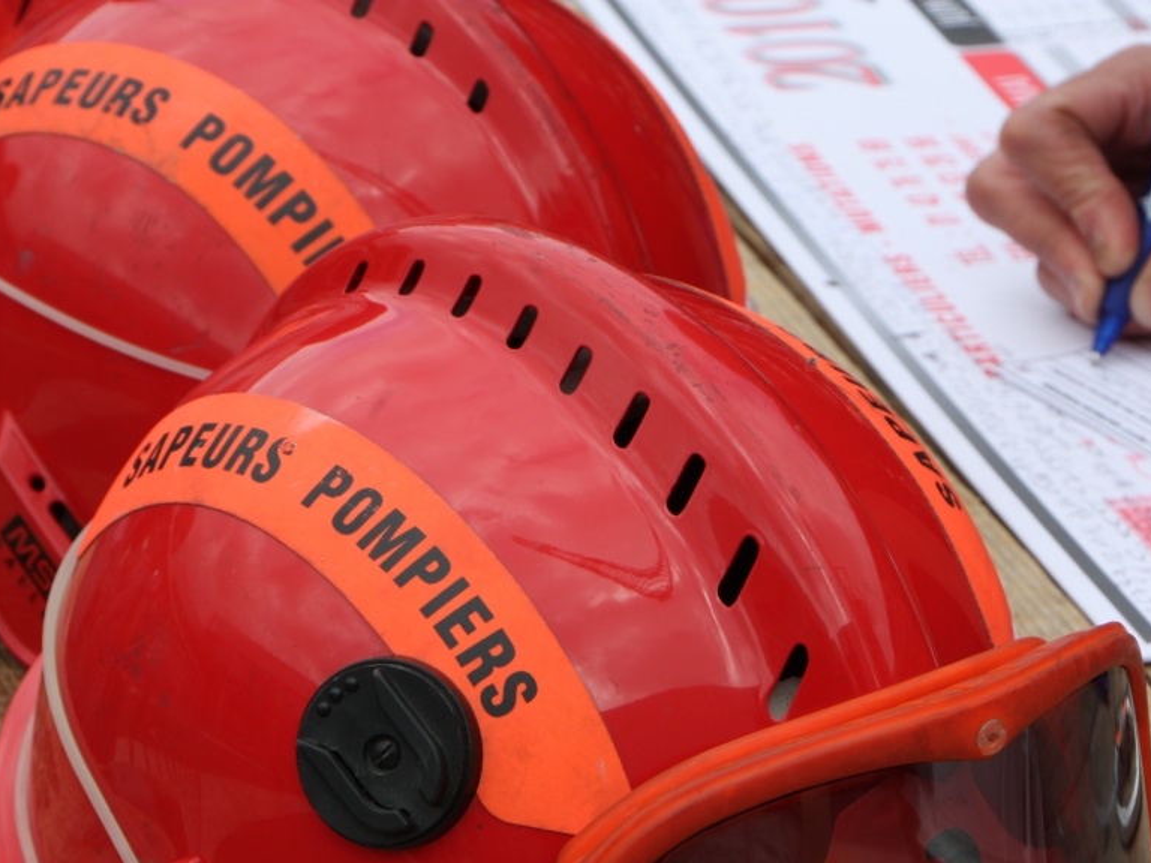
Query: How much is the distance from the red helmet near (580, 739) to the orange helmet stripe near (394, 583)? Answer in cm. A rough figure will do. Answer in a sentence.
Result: They're about 6 cm apart.
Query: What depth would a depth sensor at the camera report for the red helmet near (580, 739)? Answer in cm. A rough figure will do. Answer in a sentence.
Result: The red helmet near (580, 739) sits about 75 cm away.
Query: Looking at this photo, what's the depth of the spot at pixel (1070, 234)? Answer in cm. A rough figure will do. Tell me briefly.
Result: 119 cm or so.
